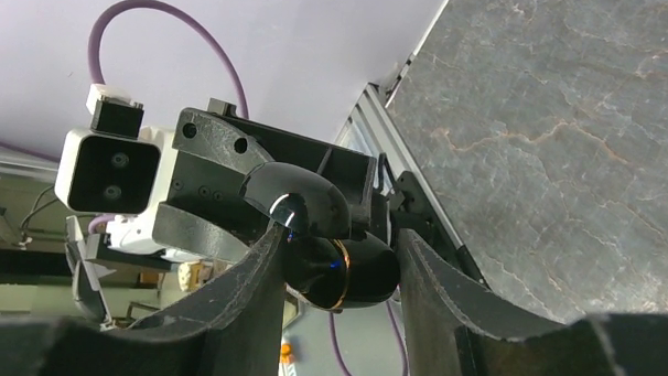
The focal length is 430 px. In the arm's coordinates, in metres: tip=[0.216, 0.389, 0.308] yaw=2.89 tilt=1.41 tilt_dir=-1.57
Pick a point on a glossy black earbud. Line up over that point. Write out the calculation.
Glossy black earbud: at (298, 199)
Spot straight below the gripper: right of the picture
Gap right in the picture ≈ 0.017 m, ignoring height (the point only appears left of the landing spot because of the viewpoint)
Gap up in the picture ≈ 0.003 m
Picture right, in the arm's axes = (cos(yaw), sin(yaw)) = (cos(2.89), sin(2.89)) = (-0.969, 0.249)
Picture up, in the arm's axes = (-sin(yaw), cos(yaw)) = (-0.249, -0.969)
Move = gap right · picture right + gap up · picture up = 0.017 · (-0.969, 0.249) + 0.003 · (-0.249, -0.969) = (-0.017, 0.001) m
Goal = tip + move = (0.216, 0.389) + (-0.017, 0.001) = (0.199, 0.390) m
Distance to move = √((-0.017)² + 0.001²) = 0.017 m
Already lined up (within 0.02 m)? 0.017 < 0.02, so yes
